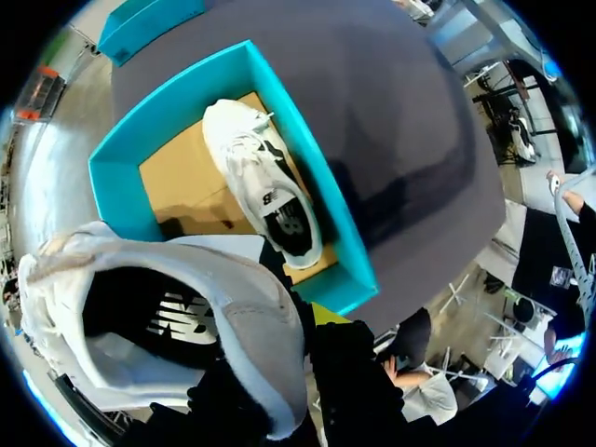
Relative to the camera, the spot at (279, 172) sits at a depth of 23.3 cm.
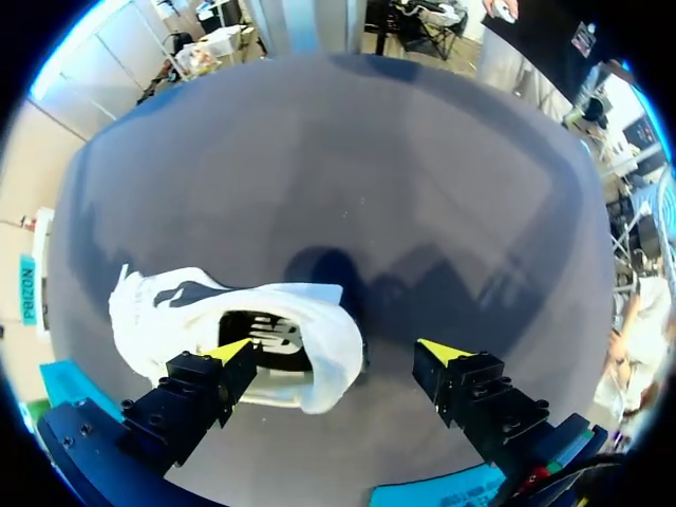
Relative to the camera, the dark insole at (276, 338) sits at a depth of 16.6 cm.
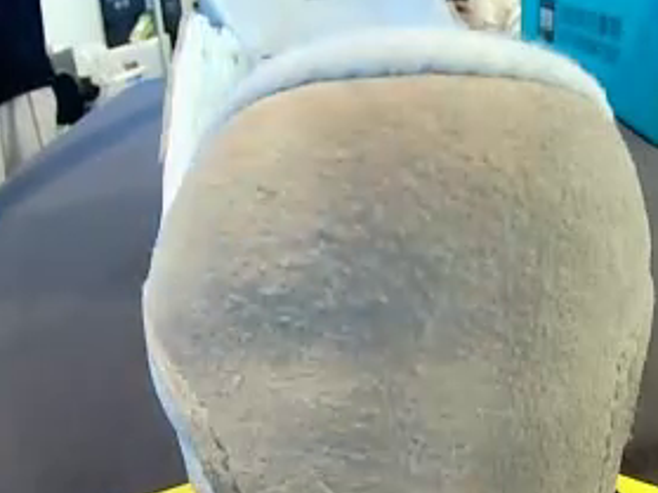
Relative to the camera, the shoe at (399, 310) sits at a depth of 5.3 cm.
